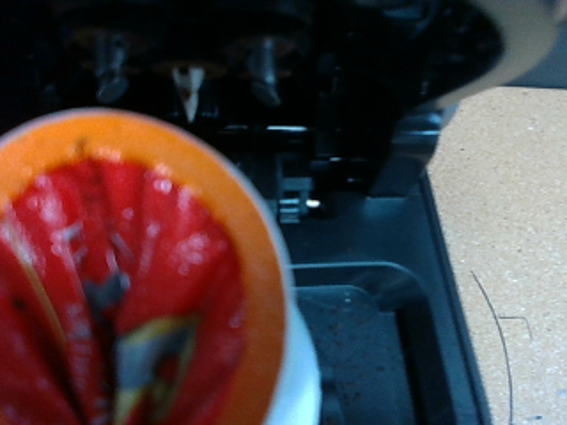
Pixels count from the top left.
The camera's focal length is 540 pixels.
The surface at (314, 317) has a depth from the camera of 128 millimeters.
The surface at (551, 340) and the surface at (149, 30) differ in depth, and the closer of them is the surface at (149, 30).
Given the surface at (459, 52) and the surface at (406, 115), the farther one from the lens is the surface at (406, 115).
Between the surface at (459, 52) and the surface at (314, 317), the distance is 71 millimeters.
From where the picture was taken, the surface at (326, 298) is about 131 millimeters away.
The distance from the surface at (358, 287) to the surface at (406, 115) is 44 millimeters.
